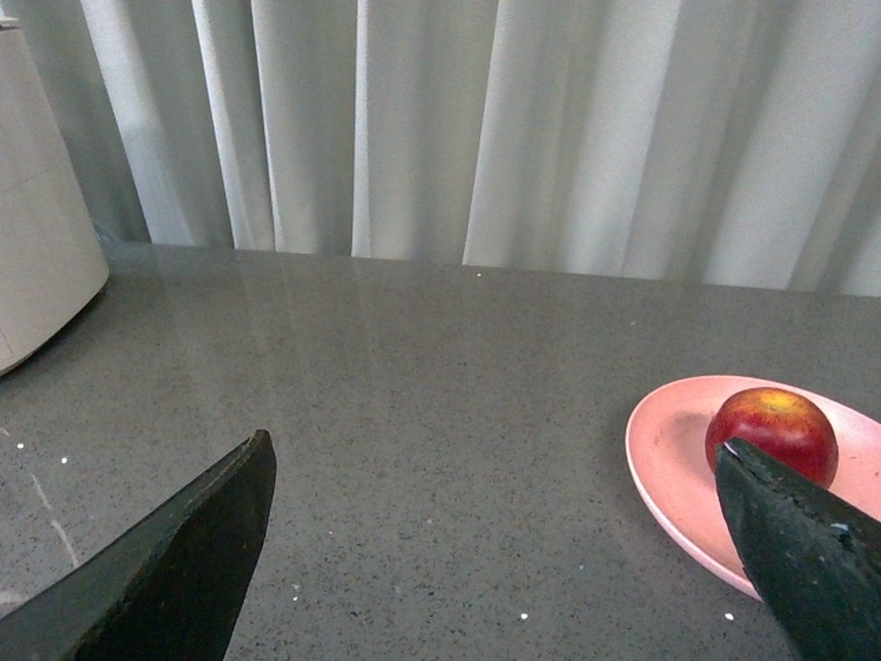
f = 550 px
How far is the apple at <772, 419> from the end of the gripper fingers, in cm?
It measures 34.3 centimeters.
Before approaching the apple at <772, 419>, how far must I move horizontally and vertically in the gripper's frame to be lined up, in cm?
Move 21.6 centimeters right and 16.1 centimeters down.
